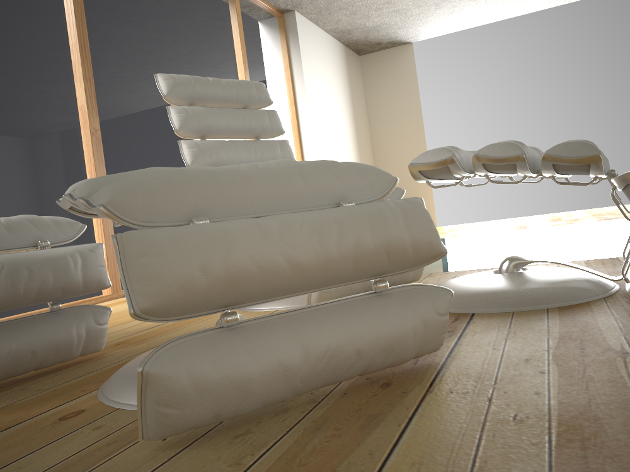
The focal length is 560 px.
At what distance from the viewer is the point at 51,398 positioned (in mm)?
1117

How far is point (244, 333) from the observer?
32.1 inches

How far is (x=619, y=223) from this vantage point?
373 cm

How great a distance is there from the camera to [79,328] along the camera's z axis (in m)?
1.39

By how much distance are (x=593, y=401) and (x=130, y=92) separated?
3.28 meters

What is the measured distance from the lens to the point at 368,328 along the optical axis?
0.89m

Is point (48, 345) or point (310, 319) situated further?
point (48, 345)

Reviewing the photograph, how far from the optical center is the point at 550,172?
1.32 metres

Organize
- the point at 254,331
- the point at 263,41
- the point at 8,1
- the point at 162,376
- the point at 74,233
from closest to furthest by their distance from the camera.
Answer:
the point at 162,376
the point at 254,331
the point at 74,233
the point at 8,1
the point at 263,41

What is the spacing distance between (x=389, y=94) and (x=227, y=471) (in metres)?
7.22

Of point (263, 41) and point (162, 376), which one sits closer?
point (162, 376)

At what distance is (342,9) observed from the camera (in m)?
5.78

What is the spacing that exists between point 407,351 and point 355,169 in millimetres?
351

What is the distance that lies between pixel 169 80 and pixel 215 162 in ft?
1.29

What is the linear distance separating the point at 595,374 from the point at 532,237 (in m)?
2.87

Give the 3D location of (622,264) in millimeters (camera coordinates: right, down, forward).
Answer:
(1044, 95, 1907)

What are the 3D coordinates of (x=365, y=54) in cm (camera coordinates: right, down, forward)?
(69, -247, 754)

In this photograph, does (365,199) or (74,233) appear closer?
(365,199)

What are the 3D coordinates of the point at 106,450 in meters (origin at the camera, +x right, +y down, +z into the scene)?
(-0.29, 0.30, 0.79)

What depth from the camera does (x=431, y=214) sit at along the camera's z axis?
7.36 metres

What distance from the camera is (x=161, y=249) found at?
0.74 meters

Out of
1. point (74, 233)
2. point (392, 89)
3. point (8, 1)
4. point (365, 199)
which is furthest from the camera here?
point (392, 89)

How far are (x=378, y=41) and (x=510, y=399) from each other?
6.83 metres
